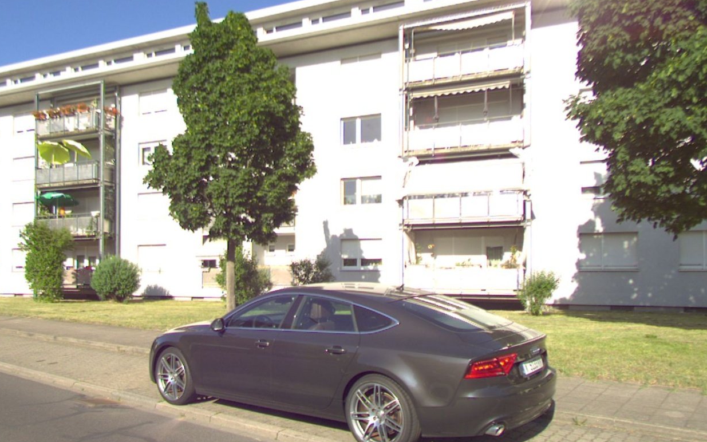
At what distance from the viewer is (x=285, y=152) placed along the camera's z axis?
1570 cm

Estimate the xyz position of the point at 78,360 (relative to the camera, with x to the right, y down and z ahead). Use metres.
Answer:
(-5.16, 2.54, 10.06)

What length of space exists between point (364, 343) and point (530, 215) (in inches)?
743

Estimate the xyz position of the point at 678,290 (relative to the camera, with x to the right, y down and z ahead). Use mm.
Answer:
(11692, 2504, 22202)

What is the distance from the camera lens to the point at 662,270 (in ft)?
73.7

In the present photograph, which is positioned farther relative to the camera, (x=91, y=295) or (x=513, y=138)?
(x=91, y=295)

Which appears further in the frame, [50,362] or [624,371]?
[50,362]

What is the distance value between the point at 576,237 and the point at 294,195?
1269cm

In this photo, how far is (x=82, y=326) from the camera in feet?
48.1

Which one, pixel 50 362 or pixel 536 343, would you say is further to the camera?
pixel 50 362

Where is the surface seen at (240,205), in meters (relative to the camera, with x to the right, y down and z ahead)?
(-2.82, -0.37, 13.94)

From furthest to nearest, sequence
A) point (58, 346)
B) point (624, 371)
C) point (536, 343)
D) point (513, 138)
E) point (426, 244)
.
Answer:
point (426, 244) > point (513, 138) > point (58, 346) > point (624, 371) > point (536, 343)

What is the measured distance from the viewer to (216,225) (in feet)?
47.2

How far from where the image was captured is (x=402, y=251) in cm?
2398

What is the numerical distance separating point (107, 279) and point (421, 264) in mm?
14404

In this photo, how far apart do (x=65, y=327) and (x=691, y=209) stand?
14828 mm

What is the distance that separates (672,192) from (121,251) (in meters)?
27.0

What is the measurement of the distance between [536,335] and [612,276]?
1937 centimetres

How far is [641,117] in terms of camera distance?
1002cm

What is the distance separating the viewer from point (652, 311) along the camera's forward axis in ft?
73.8

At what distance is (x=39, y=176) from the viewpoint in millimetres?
30517

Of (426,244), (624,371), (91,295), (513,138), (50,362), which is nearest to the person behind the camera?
(624,371)

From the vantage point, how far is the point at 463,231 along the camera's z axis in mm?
23308
